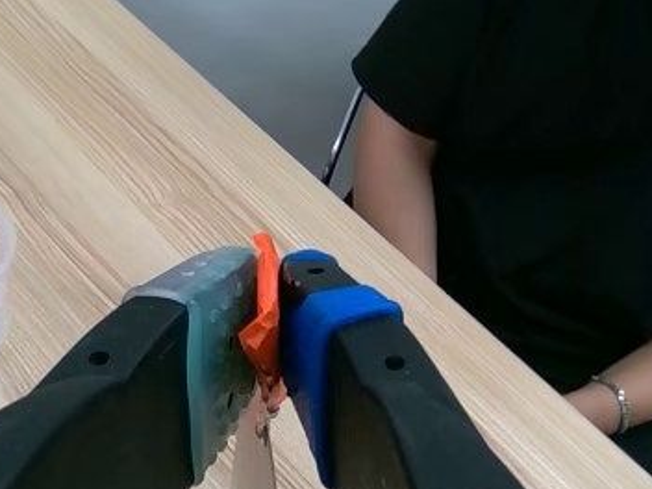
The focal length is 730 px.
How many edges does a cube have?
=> Twelve edges
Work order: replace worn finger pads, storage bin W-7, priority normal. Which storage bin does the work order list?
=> The work order lists storage bin W-7.
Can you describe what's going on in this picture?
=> A two-fingered gripper pinches a crinkled orange item over a light wood-grain table, while a person in a black short-sleeved top sits on the other side.
Taking 23 cm as the threshold, is the spot near column 267, row 282 beyond it from the camera? Return a boolean.
=> false
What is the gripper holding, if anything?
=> A crinkled orange item
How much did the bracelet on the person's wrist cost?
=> I can't tell its price from the photo.
